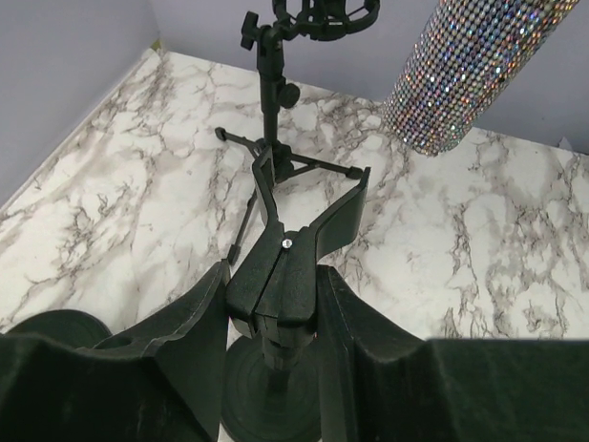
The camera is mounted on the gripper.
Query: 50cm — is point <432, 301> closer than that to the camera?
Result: yes
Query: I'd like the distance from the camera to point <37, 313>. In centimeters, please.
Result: 35.5cm
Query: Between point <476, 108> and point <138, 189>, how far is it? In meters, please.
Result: 0.396m
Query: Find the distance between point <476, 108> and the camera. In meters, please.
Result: 0.142m
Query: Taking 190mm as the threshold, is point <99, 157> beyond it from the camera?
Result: yes
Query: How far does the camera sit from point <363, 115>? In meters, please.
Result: 0.540m
